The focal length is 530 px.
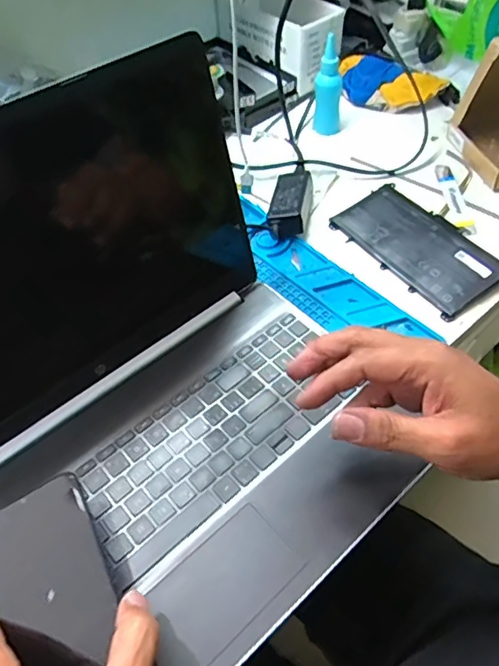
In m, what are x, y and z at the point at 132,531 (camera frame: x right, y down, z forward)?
(-0.085, 0.144, 0.390)

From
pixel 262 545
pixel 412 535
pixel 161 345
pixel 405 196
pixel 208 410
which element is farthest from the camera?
pixel 405 196

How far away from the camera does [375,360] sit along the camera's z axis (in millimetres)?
326

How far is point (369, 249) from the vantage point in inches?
22.63

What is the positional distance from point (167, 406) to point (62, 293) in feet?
1.238

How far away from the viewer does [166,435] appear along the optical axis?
43.6 cm

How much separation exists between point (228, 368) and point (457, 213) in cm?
33.4

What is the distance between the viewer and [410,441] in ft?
1.012

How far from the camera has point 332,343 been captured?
1.174 feet

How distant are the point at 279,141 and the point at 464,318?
0.341 metres

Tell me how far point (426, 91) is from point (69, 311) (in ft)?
1.987

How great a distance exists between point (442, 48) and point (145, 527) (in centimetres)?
84.5

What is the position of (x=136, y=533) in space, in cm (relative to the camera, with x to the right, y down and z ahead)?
(-8.2, 14.5, 38.9)

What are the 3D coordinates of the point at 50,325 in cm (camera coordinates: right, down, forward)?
(-28.4, -1.0, 77.0)

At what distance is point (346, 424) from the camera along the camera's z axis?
1.065 feet

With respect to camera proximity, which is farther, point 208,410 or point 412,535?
point 412,535

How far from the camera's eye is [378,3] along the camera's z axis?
967 millimetres

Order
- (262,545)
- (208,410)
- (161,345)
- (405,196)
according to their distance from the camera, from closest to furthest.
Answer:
(262,545), (208,410), (161,345), (405,196)

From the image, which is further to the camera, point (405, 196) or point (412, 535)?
point (405, 196)

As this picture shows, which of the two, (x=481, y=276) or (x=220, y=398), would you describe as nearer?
(x=220, y=398)

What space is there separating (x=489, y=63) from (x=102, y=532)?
641 millimetres

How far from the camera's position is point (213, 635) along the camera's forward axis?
34.4 centimetres

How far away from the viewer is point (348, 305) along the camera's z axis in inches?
20.60
